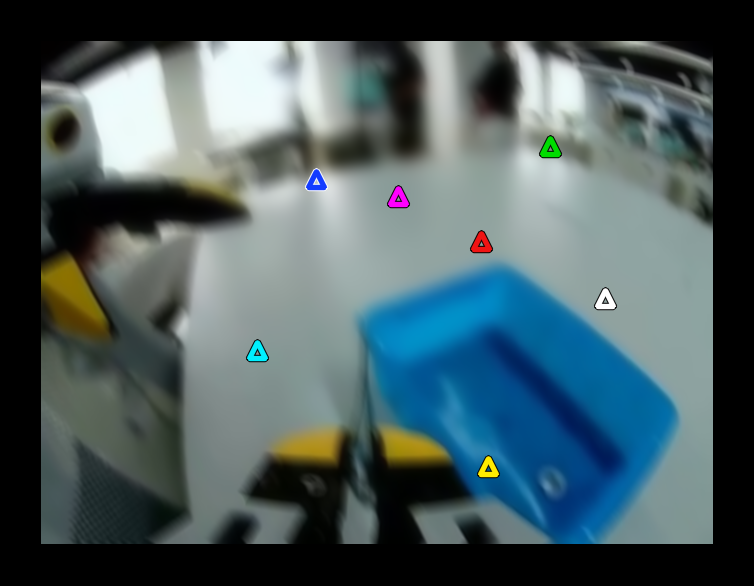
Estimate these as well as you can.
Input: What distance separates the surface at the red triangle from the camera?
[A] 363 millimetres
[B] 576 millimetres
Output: A
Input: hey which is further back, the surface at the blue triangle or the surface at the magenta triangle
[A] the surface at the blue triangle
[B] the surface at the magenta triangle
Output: A
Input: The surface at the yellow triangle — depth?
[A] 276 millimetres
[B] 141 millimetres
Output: B
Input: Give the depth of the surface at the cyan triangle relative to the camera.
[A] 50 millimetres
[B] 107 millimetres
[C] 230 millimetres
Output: C
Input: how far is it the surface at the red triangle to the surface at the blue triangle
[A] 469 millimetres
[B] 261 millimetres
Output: A
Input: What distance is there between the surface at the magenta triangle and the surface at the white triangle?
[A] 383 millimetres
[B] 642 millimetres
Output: A
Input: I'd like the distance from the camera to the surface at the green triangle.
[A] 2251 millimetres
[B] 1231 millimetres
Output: A
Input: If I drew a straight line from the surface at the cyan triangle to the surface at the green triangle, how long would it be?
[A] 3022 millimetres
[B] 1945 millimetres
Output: A
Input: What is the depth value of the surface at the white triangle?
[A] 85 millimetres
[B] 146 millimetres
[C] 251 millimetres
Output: C
